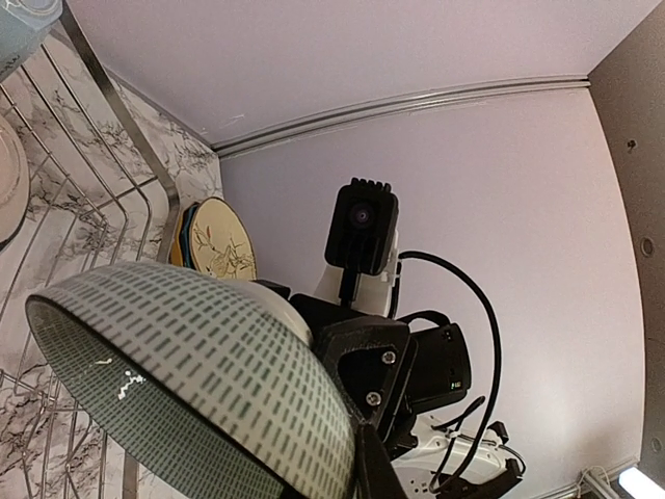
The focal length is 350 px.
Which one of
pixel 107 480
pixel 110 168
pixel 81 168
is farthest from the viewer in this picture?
pixel 110 168

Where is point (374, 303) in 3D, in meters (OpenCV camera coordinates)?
(0.022, 0.029, 0.213)

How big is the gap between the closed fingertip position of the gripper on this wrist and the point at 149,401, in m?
0.070

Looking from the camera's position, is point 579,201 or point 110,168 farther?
point 579,201

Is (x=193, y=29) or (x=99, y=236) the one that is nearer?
(x=99, y=236)

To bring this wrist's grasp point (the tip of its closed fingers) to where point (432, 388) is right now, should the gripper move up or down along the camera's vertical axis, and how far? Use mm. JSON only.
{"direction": "down", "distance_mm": 45}

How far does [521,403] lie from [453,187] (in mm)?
508

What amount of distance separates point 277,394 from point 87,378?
8.0 cm

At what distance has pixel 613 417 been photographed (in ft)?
2.069

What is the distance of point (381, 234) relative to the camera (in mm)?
202

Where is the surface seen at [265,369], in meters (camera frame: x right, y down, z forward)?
(-0.014, 0.022, 0.063)

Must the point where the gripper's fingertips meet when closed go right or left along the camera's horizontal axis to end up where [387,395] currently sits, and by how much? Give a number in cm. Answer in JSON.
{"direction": "right", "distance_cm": 2.2}

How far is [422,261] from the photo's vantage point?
713 millimetres

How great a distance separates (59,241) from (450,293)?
67.3cm

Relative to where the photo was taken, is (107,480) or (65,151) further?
(65,151)

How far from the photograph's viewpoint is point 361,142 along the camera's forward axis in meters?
0.742

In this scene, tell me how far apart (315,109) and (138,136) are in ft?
1.647

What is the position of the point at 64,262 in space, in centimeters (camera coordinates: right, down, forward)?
(-26.6, 0.6, 26.8)

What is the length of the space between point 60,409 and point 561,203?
0.916 meters

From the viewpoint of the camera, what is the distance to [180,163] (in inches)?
21.64

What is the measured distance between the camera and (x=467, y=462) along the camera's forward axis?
320 millimetres

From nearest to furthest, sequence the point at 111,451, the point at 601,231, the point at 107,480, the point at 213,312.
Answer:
the point at 213,312
the point at 107,480
the point at 111,451
the point at 601,231

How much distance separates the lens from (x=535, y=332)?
0.675m

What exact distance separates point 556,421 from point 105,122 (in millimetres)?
1027

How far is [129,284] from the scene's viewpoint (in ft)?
0.211

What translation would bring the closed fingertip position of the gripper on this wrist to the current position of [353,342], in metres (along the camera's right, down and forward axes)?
(0.005, -0.021, 0.037)

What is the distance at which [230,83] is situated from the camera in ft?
1.732
